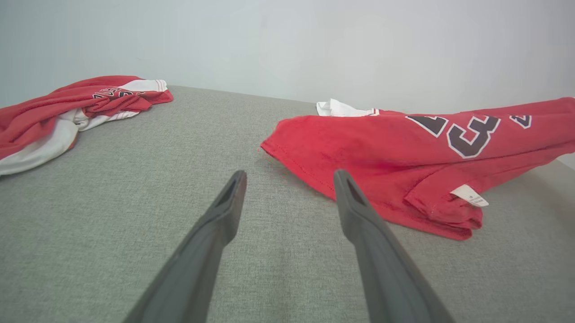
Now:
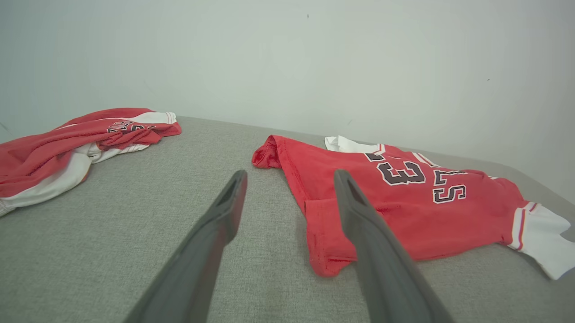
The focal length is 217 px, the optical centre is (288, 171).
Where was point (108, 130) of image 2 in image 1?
[93, 96]
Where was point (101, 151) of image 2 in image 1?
[88, 118]
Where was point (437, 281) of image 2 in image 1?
[443, 241]
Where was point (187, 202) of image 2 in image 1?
[181, 167]
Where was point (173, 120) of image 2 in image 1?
[164, 88]
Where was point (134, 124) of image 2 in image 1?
[122, 91]
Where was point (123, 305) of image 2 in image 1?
[116, 268]
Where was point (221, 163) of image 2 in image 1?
[216, 128]
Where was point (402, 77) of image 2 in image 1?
[406, 41]
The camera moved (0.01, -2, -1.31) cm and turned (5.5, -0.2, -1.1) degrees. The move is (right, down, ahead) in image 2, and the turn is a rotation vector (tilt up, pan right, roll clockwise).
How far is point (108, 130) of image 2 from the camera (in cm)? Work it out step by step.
Same point in image 1: (93, 96)
Lens distortion: too large to triangulate
Estimated depth ≈ 29.6 cm
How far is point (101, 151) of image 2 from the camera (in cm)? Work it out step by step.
Same point in image 1: (88, 118)
Lens distortion: too large to triangulate
Estimated depth ≈ 28.9 cm
